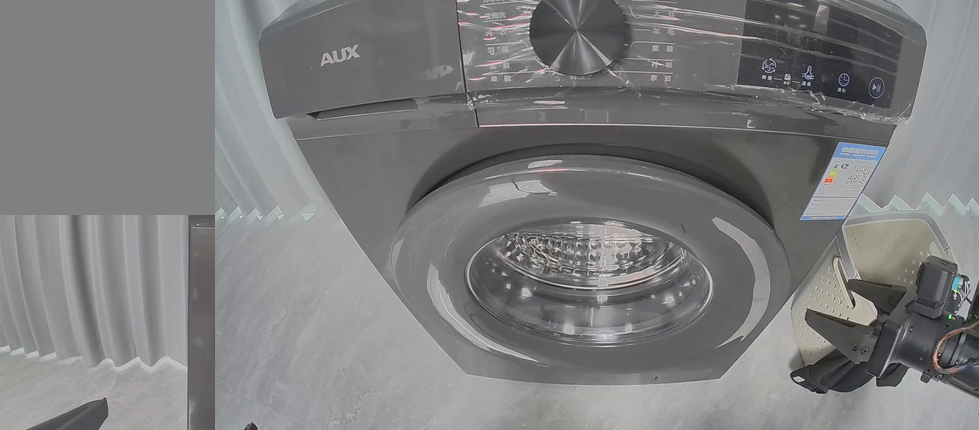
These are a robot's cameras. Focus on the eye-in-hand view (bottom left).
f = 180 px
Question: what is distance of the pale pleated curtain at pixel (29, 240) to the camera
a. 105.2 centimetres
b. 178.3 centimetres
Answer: a

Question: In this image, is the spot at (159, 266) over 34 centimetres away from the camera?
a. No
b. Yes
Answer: b

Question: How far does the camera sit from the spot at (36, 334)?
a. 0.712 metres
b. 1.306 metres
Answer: b

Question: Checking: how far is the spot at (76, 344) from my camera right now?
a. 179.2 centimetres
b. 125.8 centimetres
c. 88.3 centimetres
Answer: b

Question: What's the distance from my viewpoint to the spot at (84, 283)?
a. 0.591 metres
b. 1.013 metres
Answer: b

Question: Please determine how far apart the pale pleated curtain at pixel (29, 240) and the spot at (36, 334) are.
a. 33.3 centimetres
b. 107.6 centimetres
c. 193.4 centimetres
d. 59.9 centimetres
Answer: d

